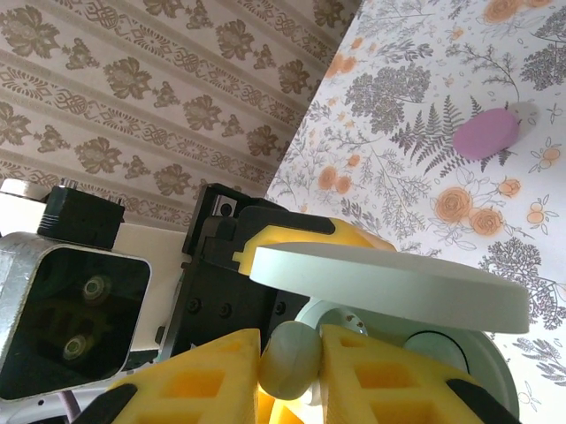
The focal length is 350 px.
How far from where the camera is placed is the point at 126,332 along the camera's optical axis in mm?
115

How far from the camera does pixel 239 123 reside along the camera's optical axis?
68.2 cm

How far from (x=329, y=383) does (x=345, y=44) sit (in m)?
0.642

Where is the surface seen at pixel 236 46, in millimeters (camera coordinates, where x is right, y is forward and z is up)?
(-88, 617, 297)

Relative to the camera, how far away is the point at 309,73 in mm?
701

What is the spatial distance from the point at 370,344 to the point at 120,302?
8.1 centimetres

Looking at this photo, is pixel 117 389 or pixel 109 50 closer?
pixel 117 389

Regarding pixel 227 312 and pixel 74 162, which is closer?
pixel 227 312

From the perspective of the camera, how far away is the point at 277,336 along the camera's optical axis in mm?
85

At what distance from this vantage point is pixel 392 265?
6.2 cm

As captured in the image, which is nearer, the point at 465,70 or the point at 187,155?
the point at 465,70

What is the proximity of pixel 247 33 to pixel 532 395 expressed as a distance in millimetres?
639

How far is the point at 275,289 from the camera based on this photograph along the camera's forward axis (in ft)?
0.542

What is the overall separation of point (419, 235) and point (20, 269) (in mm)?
386

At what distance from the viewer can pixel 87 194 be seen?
0.110m

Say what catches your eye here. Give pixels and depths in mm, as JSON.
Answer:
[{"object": "pink earbud", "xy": [486, 135], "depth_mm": 345}, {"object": "pale earbud", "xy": [289, 358], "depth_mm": 80}]

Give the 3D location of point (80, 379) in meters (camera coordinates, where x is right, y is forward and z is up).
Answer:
(-0.062, 0.103, -0.051)

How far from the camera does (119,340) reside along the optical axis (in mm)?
113
